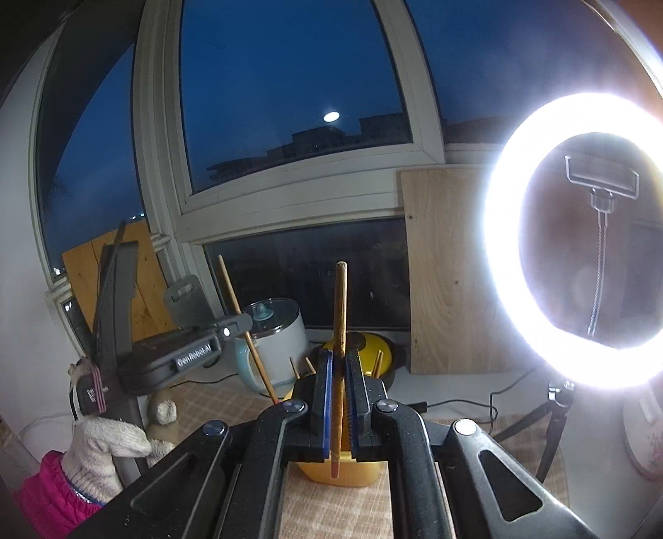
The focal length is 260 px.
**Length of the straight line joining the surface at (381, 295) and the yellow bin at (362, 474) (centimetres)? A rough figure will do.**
42 centimeters

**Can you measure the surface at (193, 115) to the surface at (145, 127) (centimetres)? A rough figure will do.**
17 centimeters

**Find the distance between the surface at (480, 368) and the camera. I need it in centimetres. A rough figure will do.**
47 centimeters

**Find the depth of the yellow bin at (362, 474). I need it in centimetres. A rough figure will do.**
27 centimeters

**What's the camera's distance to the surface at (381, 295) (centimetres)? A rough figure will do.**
62 centimeters

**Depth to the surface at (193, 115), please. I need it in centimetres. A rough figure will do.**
51 centimeters

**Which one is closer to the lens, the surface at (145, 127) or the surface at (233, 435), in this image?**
the surface at (233, 435)

